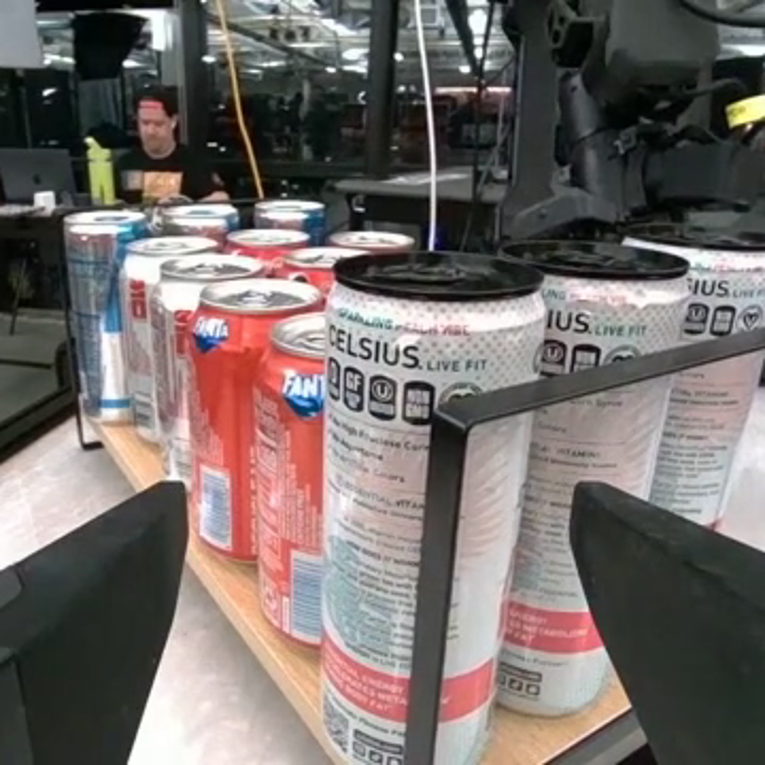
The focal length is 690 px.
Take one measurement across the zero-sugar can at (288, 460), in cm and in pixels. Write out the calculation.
Physical span ≈ 12.2 cm
Opposite edges: (288, 319), (288, 636)
Apparent span = 636 − 319 = 317 px
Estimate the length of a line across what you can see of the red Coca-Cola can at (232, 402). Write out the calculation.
Physical span ≈ 12.3 cm
Opposite edges: (199, 534), (265, 279)
Apparent span = √((265 − 199)² + (534 − 279)²) = 263 px
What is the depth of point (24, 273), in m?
3.365
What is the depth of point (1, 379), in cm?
288.5
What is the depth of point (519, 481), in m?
0.185
